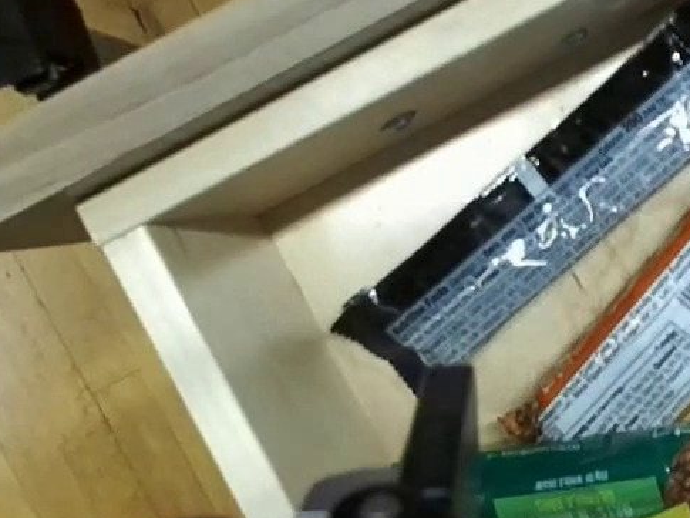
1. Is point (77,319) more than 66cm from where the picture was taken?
Yes.
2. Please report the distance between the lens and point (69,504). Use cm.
118.0cm.
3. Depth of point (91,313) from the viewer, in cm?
115.8cm.
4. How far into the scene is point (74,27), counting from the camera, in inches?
14.9in.
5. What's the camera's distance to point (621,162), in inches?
12.5in.
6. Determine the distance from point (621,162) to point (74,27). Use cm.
19.0cm.
